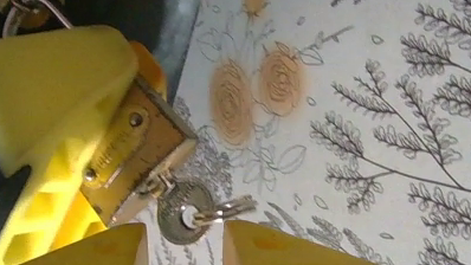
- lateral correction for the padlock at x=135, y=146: left
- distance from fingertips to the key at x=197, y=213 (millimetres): 10
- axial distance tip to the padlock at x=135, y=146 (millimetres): 19
